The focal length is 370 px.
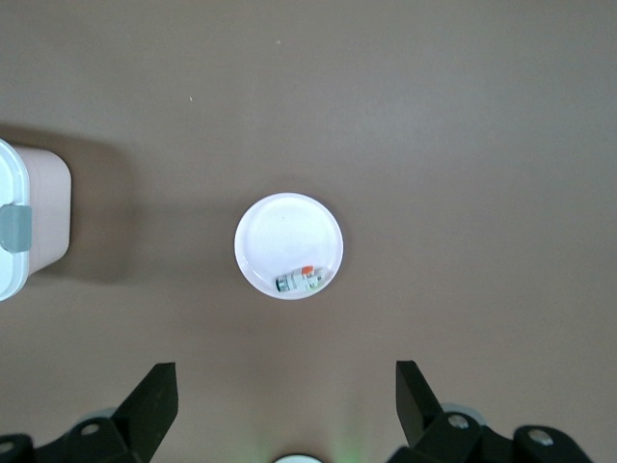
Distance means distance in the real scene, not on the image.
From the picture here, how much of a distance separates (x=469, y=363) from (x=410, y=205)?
31.6 cm

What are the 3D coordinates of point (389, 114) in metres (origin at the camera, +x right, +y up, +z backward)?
(0.129, 0.192, -0.603)

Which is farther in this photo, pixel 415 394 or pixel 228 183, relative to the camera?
pixel 228 183

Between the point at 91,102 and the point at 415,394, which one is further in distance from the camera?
the point at 91,102

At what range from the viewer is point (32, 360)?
28.03 inches

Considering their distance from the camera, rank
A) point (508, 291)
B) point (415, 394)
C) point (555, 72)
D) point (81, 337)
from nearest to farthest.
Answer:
point (415, 394)
point (555, 72)
point (508, 291)
point (81, 337)

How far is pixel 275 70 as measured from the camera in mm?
597

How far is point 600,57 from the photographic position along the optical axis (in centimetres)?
57.6

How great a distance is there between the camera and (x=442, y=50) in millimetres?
582

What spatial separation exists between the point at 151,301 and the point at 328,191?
1.242 ft

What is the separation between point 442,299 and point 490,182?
0.216m

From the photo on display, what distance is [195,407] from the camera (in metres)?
0.720

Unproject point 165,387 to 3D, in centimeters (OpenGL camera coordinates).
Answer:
(-5.4, -5.8, -13.9)

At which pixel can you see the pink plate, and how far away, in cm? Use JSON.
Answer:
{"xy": [285, 231], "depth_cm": 64.3}

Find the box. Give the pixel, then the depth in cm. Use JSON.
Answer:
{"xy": [29, 207], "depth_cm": 50.5}

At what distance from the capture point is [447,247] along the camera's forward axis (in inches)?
25.31

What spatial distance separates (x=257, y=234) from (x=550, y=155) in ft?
1.653

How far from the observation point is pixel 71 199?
0.648m

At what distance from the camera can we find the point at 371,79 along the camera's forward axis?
0.594m
